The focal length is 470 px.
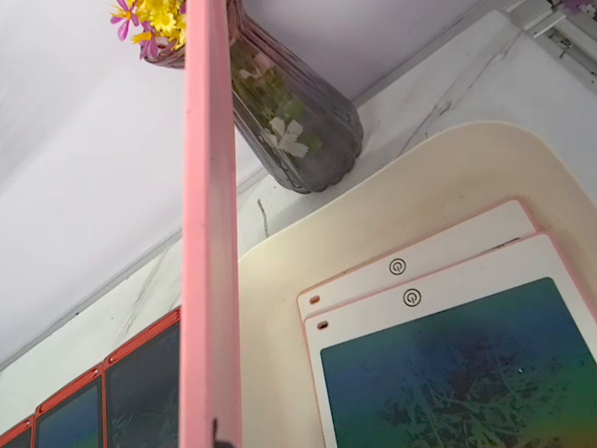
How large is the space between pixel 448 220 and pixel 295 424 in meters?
0.20

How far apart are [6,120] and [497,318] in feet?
1.50

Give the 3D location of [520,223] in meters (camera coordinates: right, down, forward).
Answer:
(0.146, -0.001, 0.370)

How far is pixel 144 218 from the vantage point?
575 mm

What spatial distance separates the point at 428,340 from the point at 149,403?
0.30 metres

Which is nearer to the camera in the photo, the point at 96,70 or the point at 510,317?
the point at 510,317

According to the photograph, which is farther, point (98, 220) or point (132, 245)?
point (132, 245)

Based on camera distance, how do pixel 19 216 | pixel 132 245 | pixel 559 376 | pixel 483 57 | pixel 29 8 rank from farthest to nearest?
pixel 132 245, pixel 19 216, pixel 483 57, pixel 29 8, pixel 559 376

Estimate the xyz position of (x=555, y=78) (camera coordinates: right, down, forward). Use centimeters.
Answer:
(19.0, -10.6, 41.5)

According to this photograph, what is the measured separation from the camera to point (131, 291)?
0.59 m

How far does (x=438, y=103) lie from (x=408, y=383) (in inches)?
9.20

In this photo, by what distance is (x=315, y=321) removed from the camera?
0.42 m

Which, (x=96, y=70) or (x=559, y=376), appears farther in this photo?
(x=96, y=70)

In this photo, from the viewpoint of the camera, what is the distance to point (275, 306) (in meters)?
0.45

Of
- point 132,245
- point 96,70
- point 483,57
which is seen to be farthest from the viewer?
point 132,245

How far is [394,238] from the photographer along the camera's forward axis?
0.40 meters

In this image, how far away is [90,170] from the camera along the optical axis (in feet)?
1.63

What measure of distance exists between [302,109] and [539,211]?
0.613 ft

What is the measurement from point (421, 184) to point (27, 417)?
22.90 inches

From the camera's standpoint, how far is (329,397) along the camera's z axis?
0.39 m

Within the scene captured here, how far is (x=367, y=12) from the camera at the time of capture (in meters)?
0.47

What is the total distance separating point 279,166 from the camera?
1.503ft

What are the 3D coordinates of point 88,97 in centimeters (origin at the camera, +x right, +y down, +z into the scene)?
(-21.3, -12.0, 43.5)
